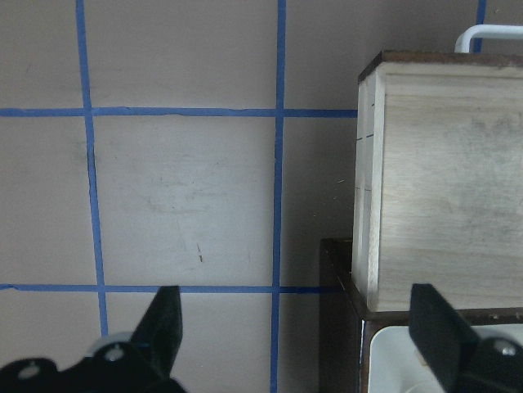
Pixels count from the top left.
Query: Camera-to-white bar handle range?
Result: 0.337 m
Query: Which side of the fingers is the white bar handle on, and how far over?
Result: 0.188 m to the right
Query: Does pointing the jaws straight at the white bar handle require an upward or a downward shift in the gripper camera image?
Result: up
